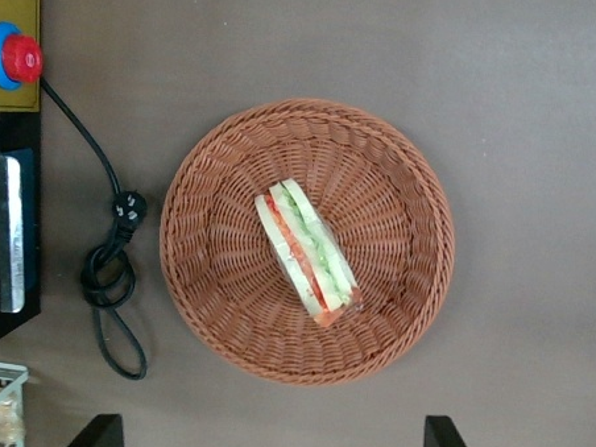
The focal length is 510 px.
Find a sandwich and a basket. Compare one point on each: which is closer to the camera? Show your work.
Sandwich: pixel (303, 253), depth ≈ 46.5 cm
Basket: pixel (222, 264), depth ≈ 56.1 cm
Compare the depths: 46.5 < 56.1
Closer to the camera: sandwich
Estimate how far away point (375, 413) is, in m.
0.614
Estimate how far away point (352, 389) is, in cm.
60.7
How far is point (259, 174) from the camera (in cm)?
52.9
